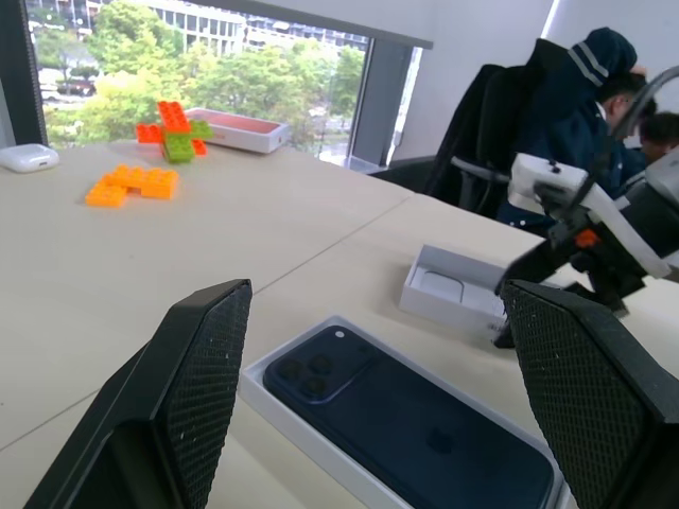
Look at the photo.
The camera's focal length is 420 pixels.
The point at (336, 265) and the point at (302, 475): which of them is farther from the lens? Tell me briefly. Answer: Probably the point at (336, 265).
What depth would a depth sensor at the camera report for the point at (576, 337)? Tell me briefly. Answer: 0.074 meters from the camera.
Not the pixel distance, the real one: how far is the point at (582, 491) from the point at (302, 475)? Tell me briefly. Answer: Around 0.173 meters, point to point.
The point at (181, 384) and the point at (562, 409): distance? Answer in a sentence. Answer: I get 0.067 meters.
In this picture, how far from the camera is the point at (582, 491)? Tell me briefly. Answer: About 0.070 meters from the camera.
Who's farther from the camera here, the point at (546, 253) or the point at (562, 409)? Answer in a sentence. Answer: The point at (546, 253) is deeper.
